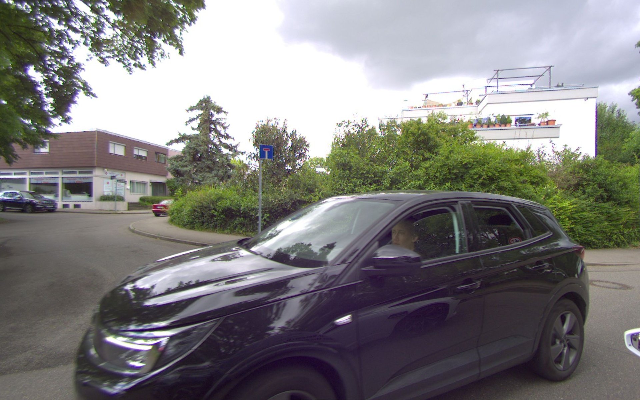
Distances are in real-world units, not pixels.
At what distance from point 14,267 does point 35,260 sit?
2.17 feet

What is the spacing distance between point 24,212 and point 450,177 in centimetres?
2830

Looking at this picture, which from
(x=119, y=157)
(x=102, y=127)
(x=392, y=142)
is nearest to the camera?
(x=392, y=142)

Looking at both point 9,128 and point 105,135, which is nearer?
point 9,128

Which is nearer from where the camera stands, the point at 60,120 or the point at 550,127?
the point at 60,120

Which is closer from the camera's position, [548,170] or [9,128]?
[548,170]

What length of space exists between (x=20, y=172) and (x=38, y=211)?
39.1 feet

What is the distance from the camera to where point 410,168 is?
11781 mm

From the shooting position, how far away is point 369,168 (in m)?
10.9

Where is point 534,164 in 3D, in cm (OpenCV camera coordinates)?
(774, -134, 1196)

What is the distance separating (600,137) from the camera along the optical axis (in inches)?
1141

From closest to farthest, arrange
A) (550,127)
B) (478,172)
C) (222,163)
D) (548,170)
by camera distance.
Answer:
(478,172), (548,170), (550,127), (222,163)

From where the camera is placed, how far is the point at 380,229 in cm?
385

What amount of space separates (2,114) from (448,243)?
23031 millimetres

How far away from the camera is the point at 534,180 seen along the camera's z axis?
39.5 feet

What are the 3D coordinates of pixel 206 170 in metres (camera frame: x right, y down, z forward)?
(-7.67, -2.04, 21.65)

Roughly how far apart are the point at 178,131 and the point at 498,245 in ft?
74.8

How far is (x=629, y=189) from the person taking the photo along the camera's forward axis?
1245 centimetres

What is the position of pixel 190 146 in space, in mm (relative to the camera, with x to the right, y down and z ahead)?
(-8588, -3485, 21358)

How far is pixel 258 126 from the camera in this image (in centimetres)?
1366

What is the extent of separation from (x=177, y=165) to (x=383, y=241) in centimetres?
1872

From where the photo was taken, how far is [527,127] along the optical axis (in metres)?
17.9

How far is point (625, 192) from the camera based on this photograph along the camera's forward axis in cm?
1208
